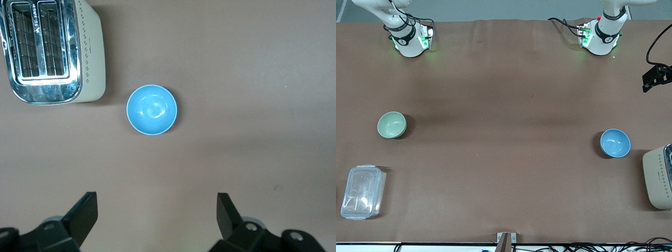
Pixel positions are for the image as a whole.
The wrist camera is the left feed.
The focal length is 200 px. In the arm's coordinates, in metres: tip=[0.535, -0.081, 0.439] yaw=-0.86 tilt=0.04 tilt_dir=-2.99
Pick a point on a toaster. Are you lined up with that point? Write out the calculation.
Toaster: at (50, 50)
Spot straight below the gripper: (169, 131)
Gap right in the picture ≈ -0.239 m
Gap up in the picture ≈ 0.197 m
Picture right, in the arm's axes = (cos(yaw), sin(yaw)) = (cos(-0.86), sin(-0.86)) = (0.652, -0.758)
Picture up, in the arm's axes = (-sin(yaw), cos(yaw)) = (0.758, 0.652)
Move = gap right · picture right + gap up · picture up = -0.239 · (0.652, -0.758) + 0.197 · (0.758, 0.652) = (-0.007, 0.310) m
Target = tip + move = (0.535, -0.081) + (-0.007, 0.310) = (0.528, 0.229) m
Distance to move = √((-0.007)² + 0.310²) = 0.310 m
Lined up (within 0.02 m)? 0.310 ≥ 0.02, so no
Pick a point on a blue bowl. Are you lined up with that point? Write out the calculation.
Blue bowl: at (152, 110)
Spot straight below the gripper: (169, 131)
Gap right in the picture ≈ -0.046 m
Gap up in the picture ≈ 0.065 m
Picture right, in the arm's axes = (cos(yaw), sin(yaw)) = (cos(-0.86), sin(-0.86)) = (0.652, -0.758)
Picture up, in the arm's axes = (-sin(yaw), cos(yaw)) = (0.758, 0.652)
Move = gap right · picture right + gap up · picture up = -0.046 · (0.652, -0.758) + 0.065 · (0.758, 0.652) = (0.019, 0.077) m
Target = tip + move = (0.535, -0.081) + (0.019, 0.077) = (0.554, -0.004) m
Distance to move = √(0.019² + 0.077²) = 0.079 m
Lined up (within 0.02 m)? 0.079 ≥ 0.02, so no
